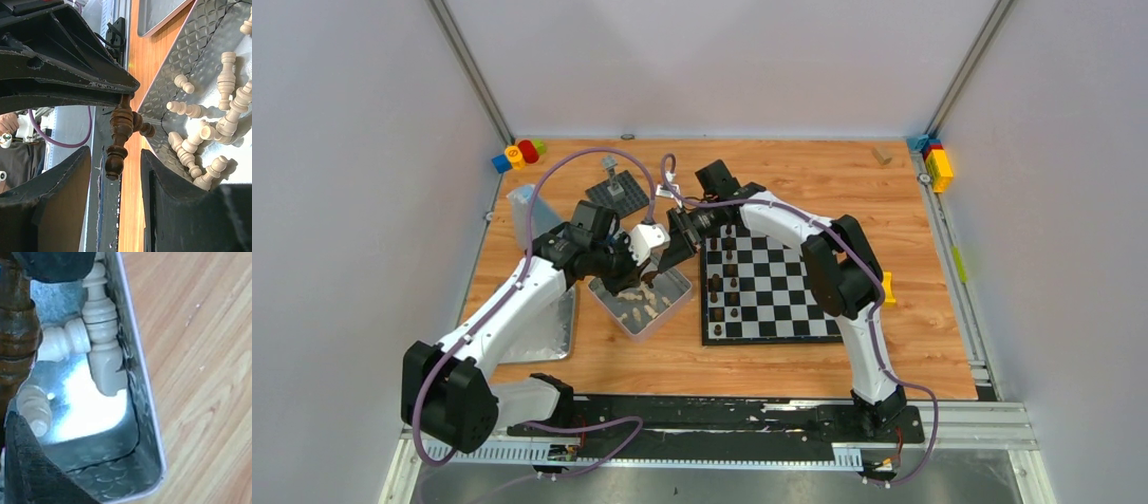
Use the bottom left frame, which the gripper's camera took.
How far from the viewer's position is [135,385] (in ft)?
0.82

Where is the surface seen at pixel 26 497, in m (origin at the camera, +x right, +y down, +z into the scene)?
(-0.017, 0.021, 0.086)

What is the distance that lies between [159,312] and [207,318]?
2.4cm

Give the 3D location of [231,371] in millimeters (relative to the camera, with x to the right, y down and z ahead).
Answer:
(52, -3, 283)

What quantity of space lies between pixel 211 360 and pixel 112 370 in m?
0.06

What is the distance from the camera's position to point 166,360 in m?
0.27

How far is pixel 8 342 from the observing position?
12.0 cm

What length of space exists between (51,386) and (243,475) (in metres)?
0.12

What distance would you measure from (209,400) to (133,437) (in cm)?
4.4

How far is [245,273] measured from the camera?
0.27m

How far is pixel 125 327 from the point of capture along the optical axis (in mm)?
238

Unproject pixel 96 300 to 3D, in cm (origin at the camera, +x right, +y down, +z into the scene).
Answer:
(-1.4, -3.6, 24.0)

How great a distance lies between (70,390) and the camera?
26.4 cm

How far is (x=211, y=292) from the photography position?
0.27m

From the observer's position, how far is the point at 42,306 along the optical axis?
9.80 inches

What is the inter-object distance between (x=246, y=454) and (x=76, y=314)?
0.12m

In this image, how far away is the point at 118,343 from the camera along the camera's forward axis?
249 millimetres
